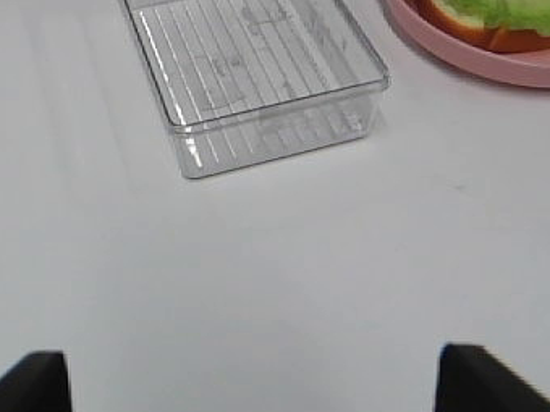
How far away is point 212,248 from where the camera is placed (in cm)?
44.2

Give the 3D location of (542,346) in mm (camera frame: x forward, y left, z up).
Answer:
(407, -134, -70)

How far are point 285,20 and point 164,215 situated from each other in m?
0.194

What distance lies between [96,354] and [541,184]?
271 mm

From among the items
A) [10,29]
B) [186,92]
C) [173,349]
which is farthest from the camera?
[10,29]

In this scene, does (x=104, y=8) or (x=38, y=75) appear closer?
(x=38, y=75)

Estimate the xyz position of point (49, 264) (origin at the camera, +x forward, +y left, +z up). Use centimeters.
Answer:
(43.2, 12.3, -3.2)

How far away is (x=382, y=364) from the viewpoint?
0.398 meters

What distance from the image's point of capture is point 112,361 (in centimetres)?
39.6

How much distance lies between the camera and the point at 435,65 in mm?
542

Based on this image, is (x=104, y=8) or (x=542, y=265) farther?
(x=104, y=8)

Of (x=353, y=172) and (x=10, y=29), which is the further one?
(x=10, y=29)

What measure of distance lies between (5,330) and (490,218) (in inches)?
10.68

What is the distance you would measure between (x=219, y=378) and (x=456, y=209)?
0.171 metres

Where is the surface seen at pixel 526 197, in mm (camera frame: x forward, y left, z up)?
(469, -145, 5)

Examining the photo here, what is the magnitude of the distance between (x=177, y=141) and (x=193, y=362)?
12.6 cm

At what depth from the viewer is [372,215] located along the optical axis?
0.459 m

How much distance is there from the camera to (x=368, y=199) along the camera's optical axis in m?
0.466

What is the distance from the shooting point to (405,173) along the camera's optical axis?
0.480 m

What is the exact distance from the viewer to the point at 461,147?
1.622 ft

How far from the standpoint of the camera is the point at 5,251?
1.434 ft

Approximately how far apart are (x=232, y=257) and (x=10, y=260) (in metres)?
0.121

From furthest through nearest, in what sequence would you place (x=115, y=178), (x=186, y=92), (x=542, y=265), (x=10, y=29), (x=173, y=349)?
(x=10, y=29), (x=186, y=92), (x=115, y=178), (x=542, y=265), (x=173, y=349)
